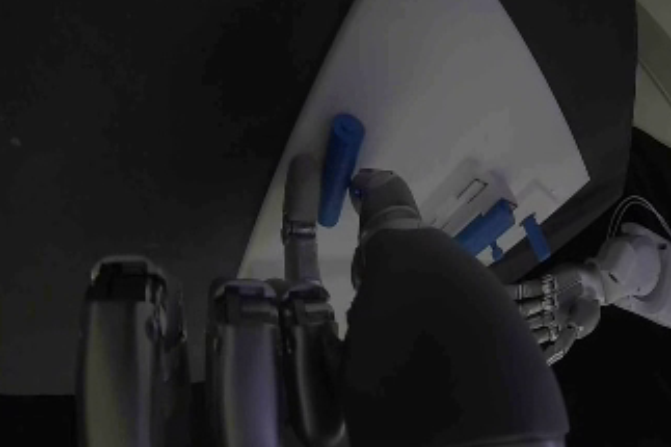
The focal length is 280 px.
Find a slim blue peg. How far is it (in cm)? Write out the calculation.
Pixel: (341, 163)
Edges: (327, 228), (350, 116)
Apparent size = √((350 − 327)² + (228 − 116)²) = 114 px
Physical size ≈ 5.0 cm
Depth = focal length × physical size / apparent size = 280 × 5.0 / 114 = 12.3 cm
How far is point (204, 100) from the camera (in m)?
0.095
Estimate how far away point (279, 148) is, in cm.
12.4
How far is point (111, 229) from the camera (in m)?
0.120
